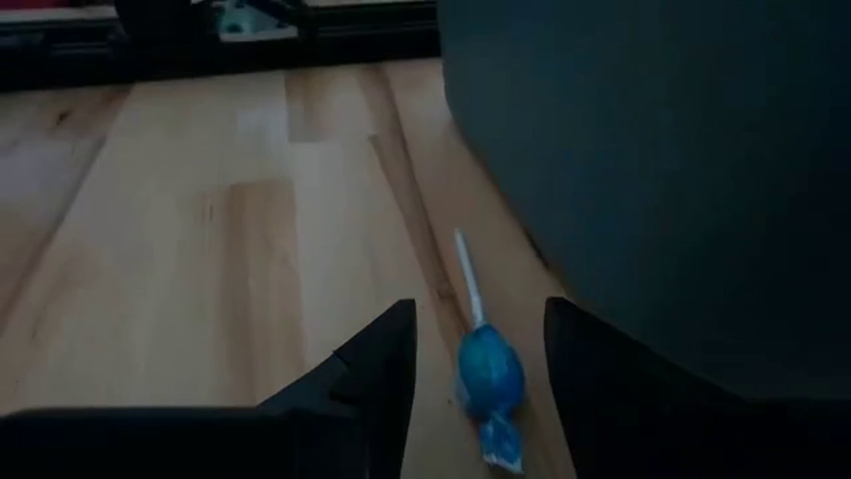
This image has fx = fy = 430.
Forward distance along the approach axis, fingertips to the white stick?
It's 3.0 cm.
In the gripper's own coordinates, how far up or down is the white stick from its approach axis?
Offset is 2.0 cm down.
The gripper tips — how far from the blue lollipop?
approx 2.2 cm
